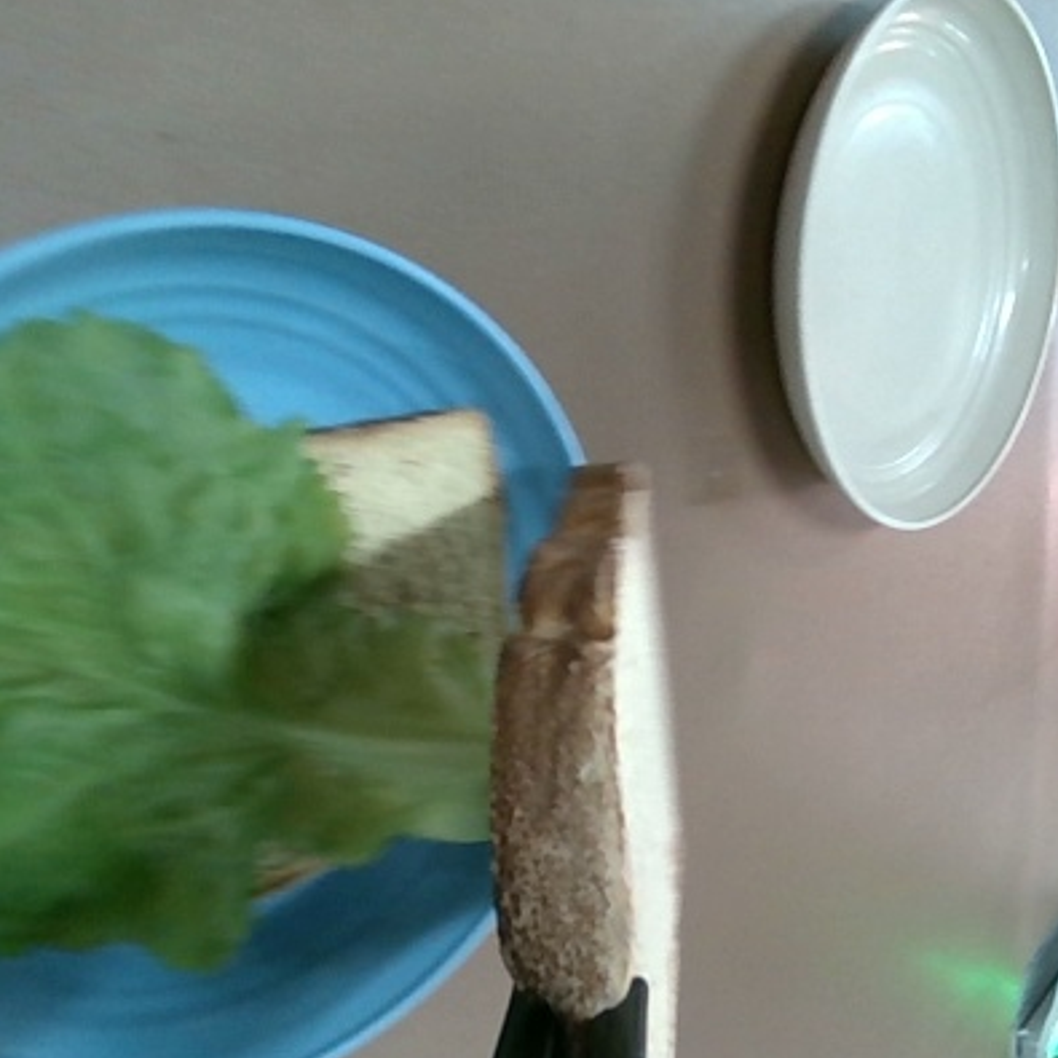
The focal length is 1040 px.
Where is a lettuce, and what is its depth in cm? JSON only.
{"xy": [52, 636], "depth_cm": 19.1}
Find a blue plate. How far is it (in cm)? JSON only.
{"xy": [183, 258], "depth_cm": 20.9}
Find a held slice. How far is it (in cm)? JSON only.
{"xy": [585, 770], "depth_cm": 13.8}
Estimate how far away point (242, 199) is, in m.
0.229
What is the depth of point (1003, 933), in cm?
72.4
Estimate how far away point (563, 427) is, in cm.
28.2
